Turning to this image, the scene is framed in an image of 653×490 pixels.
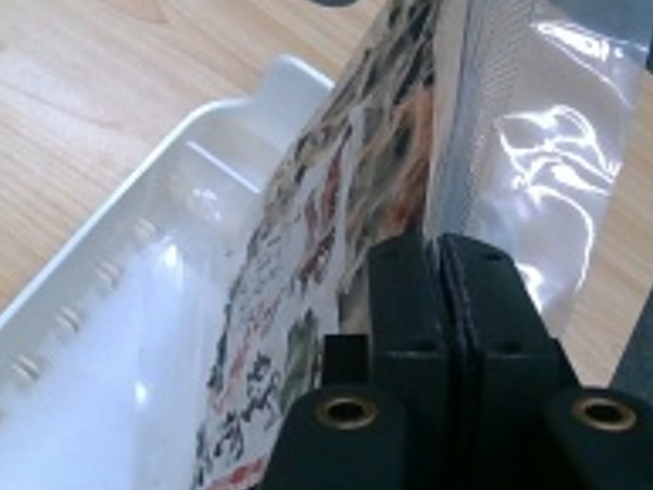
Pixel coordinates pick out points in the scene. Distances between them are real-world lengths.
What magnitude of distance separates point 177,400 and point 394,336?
0.835ft

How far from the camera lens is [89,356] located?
314 millimetres

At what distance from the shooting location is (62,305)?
30.2 centimetres

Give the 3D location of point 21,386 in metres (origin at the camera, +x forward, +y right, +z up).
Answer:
(0.299, -0.121, -0.057)

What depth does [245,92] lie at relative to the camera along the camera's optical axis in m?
0.379

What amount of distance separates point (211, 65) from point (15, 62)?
9.1 cm

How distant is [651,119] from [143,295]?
0.310 metres

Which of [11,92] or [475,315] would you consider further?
[11,92]

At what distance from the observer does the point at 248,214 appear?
0.350m

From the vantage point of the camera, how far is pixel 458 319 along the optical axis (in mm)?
87

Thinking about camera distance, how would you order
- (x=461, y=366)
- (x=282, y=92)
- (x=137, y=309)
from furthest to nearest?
(x=137, y=309) → (x=282, y=92) → (x=461, y=366)

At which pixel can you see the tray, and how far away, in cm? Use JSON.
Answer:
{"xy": [42, 386], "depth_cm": 30.4}

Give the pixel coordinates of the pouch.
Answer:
(414, 119)

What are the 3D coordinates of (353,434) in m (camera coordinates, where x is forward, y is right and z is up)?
(0.068, 0.003, -0.018)

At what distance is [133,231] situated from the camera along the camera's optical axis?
325 millimetres

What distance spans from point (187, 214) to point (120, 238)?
0.038 metres

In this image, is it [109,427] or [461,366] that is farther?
[109,427]

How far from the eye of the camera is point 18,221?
1.085 ft

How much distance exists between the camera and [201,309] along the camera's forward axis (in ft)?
1.094
